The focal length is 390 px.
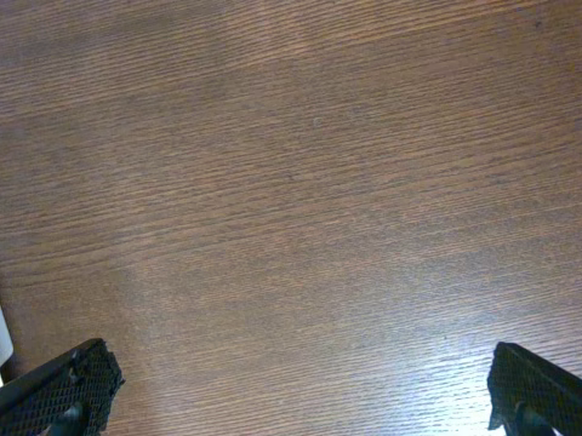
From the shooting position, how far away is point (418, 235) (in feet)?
0.813

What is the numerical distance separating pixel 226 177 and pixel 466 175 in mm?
154

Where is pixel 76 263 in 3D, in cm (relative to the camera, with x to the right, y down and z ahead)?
(-14.4, 3.1, 26.7)

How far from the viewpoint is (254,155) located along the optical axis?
0.257 meters

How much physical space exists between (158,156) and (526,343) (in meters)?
0.265

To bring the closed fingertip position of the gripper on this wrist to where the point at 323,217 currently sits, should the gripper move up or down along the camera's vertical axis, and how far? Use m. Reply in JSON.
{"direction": "up", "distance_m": 0.035}

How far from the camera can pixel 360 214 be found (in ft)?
0.824

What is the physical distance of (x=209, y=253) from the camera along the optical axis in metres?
0.259

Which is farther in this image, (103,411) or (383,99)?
(383,99)

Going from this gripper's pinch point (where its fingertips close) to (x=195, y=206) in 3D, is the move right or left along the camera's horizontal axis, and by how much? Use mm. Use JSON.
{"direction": "left", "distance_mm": 64}

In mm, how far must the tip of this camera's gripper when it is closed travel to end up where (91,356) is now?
46

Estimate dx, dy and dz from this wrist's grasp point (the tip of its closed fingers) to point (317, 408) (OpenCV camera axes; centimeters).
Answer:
(1.5, 8.8, 15.8)

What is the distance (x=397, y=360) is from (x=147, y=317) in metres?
0.165

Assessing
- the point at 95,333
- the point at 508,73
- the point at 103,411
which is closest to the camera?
the point at 103,411

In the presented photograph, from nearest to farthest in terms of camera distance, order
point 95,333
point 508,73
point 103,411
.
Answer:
point 103,411 < point 508,73 < point 95,333

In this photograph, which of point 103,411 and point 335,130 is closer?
point 103,411

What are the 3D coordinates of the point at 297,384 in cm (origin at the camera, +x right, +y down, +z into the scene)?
(0.4, 10.8, 25.4)

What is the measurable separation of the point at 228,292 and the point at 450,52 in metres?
0.210

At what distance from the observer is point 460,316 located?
0.245 m

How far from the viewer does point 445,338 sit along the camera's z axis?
24.6cm

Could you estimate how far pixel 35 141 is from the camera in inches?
10.65

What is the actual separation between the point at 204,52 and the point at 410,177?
0.158m

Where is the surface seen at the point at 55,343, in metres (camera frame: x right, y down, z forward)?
(-0.159, 0.085, 0.268)

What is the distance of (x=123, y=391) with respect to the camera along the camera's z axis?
264 mm

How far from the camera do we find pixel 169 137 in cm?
26.2

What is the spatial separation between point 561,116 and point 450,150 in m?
0.072
